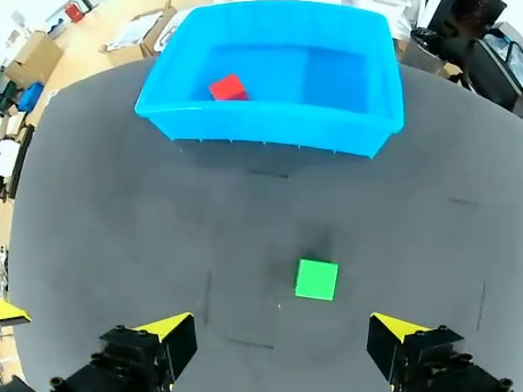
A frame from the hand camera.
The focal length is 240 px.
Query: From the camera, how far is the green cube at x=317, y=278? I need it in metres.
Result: Approximately 0.180 m.
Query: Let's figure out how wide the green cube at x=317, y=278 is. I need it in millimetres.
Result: Just about 30 mm.
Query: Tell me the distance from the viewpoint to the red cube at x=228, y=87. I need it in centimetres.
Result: That's 19.8 cm.
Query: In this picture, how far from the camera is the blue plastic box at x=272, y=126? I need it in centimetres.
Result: The blue plastic box at x=272, y=126 sits about 18.7 cm away.
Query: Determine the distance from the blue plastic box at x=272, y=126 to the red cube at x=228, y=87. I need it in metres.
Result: ~0.071 m
